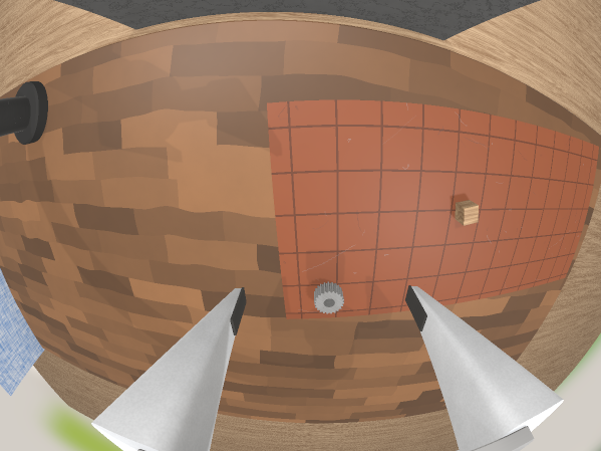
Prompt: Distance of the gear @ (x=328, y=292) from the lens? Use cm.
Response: 27 centimetres

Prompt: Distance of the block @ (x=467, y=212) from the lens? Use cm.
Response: 23 centimetres

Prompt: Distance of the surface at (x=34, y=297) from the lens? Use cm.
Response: 34 centimetres

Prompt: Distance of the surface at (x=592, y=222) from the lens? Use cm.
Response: 101 centimetres

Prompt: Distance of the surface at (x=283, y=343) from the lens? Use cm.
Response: 33 centimetres

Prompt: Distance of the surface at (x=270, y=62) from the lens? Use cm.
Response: 20 centimetres

